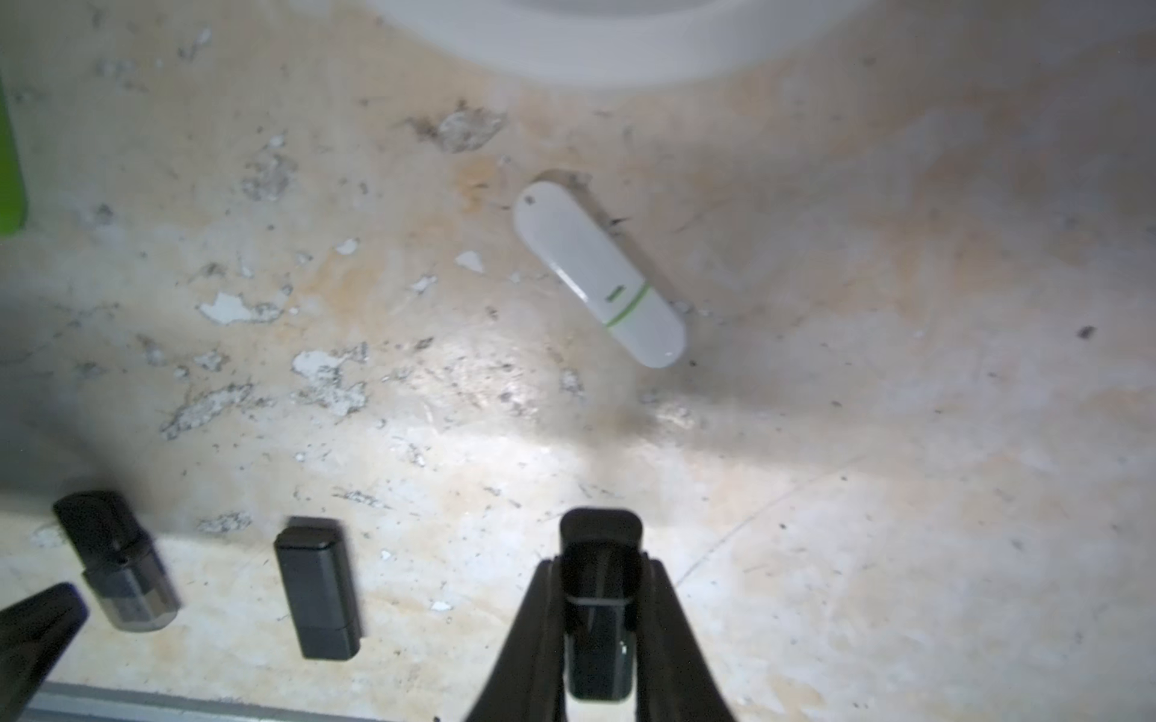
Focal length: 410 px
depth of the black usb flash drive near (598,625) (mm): 71
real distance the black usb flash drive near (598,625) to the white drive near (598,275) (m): 0.08
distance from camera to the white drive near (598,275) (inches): 5
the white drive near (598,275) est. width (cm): 2
